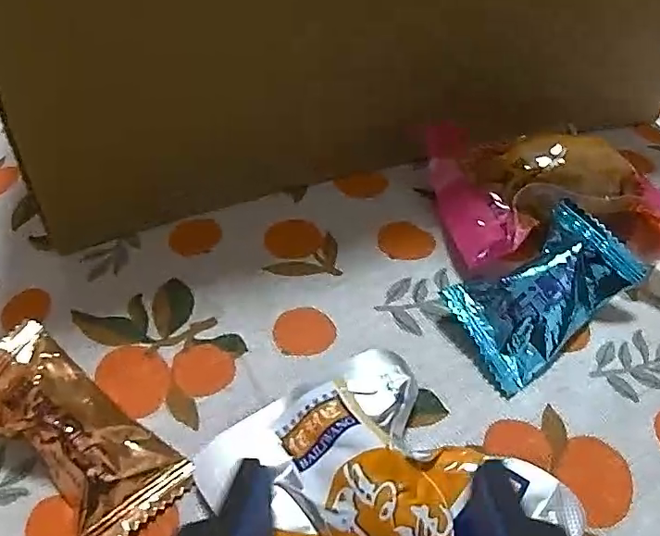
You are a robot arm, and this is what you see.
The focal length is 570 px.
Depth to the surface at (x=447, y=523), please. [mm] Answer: The surface at (x=447, y=523) sits about 111 millimeters away.
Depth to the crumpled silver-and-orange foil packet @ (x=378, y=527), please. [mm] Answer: The crumpled silver-and-orange foil packet @ (x=378, y=527) sits about 113 millimeters away.
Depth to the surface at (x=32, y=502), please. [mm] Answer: The surface at (x=32, y=502) sits about 128 millimeters away.
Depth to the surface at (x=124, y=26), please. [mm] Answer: The surface at (x=124, y=26) sits about 150 millimeters away.
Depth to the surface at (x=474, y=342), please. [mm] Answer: The surface at (x=474, y=342) sits about 157 millimeters away.
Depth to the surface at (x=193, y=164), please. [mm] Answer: The surface at (x=193, y=164) sits about 195 millimeters away.
